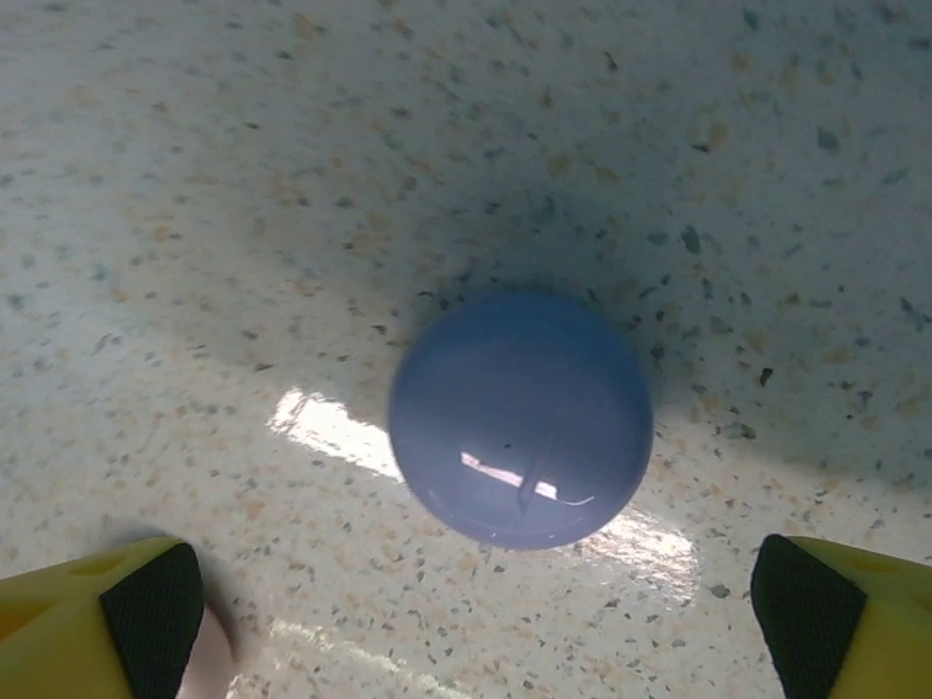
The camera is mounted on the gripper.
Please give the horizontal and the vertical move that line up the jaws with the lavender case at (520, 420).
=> The move is 0.8 cm right and 1.8 cm up.
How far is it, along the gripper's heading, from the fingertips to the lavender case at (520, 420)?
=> 1.6 cm in the pointing direction.
